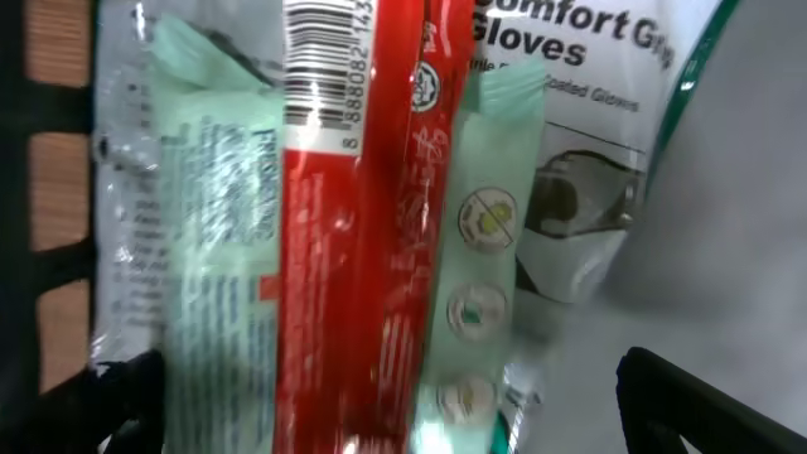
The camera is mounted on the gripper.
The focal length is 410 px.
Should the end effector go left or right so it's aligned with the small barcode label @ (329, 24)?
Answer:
left
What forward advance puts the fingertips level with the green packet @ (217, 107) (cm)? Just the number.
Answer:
0.6
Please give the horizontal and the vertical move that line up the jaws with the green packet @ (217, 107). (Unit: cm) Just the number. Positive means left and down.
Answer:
(3.3, -5.9)
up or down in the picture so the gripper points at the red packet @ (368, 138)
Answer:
up
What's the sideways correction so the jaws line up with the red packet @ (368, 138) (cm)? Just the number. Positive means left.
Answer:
0.5
